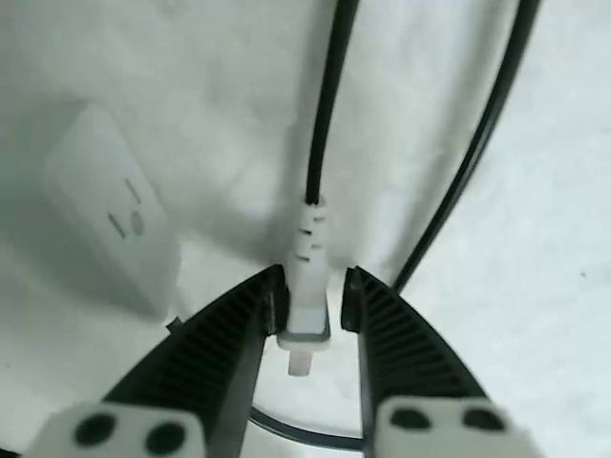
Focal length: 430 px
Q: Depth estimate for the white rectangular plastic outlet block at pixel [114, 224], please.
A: 9.1 cm
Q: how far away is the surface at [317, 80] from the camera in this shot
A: 8.9 cm
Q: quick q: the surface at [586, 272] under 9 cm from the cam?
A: No
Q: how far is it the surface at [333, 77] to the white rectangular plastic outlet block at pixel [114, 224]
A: 5.4 cm
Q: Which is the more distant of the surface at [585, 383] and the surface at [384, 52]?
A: The surface at [585, 383]
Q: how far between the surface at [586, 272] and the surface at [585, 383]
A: 5.3 cm
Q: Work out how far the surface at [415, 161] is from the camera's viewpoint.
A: 9.9 cm
